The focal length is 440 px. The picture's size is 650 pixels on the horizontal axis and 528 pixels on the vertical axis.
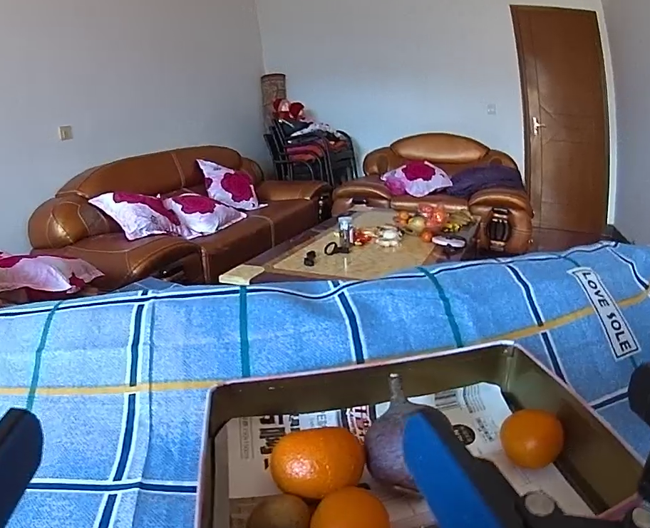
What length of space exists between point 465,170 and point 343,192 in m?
1.031

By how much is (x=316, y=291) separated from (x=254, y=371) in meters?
0.094

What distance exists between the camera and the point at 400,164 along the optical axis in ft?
12.178

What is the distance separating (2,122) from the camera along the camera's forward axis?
6.065ft

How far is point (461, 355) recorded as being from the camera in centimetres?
26.8

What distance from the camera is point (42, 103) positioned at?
81.93 inches

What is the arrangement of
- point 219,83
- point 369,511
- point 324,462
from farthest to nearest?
point 219,83 > point 324,462 > point 369,511

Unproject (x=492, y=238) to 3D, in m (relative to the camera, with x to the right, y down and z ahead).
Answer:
(1.221, -0.191, 2.985)

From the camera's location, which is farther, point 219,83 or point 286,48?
point 286,48

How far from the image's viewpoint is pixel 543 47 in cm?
338.0

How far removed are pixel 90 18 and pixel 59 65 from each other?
478 millimetres

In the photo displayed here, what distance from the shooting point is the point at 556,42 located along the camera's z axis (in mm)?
3310

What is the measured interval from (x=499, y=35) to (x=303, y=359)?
425.6cm

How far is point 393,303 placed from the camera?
0.331 m

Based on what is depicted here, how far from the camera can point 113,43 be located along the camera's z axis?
2535 mm

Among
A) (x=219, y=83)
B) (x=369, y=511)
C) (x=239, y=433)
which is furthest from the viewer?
(x=219, y=83)

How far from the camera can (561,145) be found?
361.1 cm

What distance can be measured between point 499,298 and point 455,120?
155.39 inches

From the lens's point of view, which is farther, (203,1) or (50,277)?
(203,1)

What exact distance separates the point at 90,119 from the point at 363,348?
2814 mm

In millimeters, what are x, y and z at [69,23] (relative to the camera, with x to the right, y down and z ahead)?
(-1547, -1623, 2173)

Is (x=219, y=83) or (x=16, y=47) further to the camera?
(x=219, y=83)

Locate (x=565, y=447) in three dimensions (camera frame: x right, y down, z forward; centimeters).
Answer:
(14.7, 10.1, 21.2)
